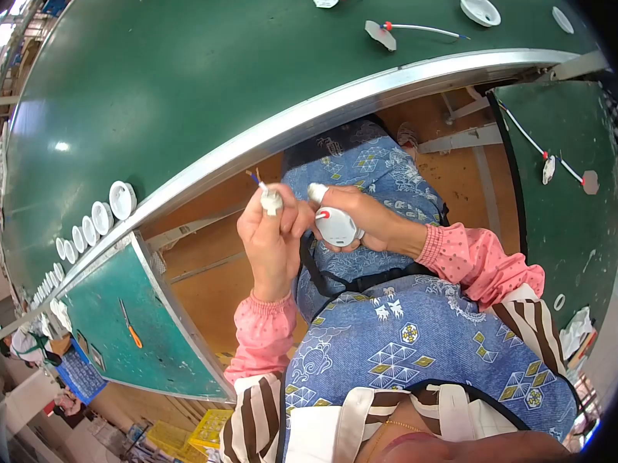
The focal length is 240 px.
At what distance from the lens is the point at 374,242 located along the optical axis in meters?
0.31

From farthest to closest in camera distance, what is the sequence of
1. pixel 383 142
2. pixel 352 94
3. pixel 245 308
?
1. pixel 383 142
2. pixel 245 308
3. pixel 352 94

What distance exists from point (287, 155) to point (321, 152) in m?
0.08

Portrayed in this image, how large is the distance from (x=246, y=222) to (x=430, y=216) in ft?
1.08

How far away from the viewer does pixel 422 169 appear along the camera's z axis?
91.7 cm

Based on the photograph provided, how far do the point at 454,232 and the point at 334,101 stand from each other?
0.22m

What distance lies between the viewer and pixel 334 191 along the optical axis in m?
0.29

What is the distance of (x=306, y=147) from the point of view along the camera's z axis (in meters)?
0.51

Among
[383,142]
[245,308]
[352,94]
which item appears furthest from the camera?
[383,142]

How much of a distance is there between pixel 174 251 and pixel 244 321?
1090mm

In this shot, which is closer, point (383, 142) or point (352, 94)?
point (352, 94)

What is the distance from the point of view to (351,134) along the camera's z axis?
20.71 inches

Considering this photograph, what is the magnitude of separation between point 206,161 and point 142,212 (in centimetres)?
16.4

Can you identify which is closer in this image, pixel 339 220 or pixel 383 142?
pixel 339 220

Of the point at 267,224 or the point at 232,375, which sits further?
the point at 232,375

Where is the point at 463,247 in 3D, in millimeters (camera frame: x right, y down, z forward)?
(201, 19, 259)

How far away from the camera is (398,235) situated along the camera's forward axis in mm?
283

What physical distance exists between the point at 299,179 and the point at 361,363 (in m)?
0.39

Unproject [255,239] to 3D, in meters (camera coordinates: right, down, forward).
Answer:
(-0.057, 0.008, 0.249)

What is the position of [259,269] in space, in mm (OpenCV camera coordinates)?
(-55, 43, 261)

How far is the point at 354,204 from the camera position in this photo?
27.4cm

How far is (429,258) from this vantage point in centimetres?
29.2

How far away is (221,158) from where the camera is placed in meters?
0.30
